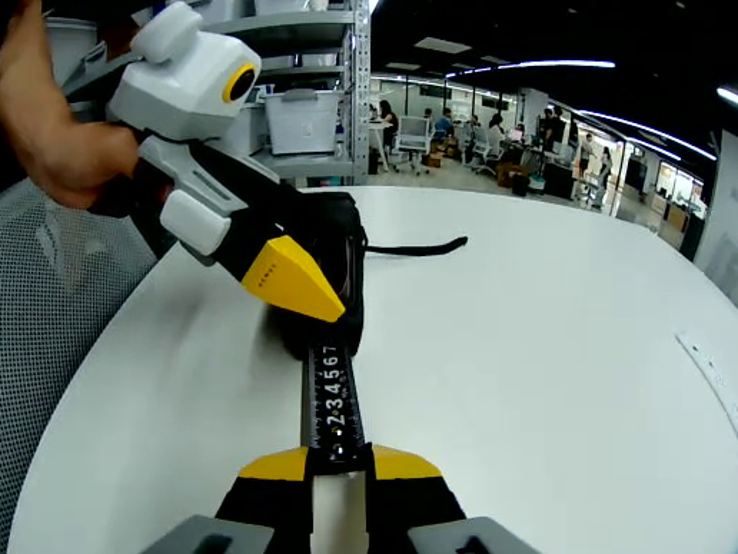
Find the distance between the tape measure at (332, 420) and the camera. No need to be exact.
5 in
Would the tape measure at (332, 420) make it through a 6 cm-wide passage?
yes
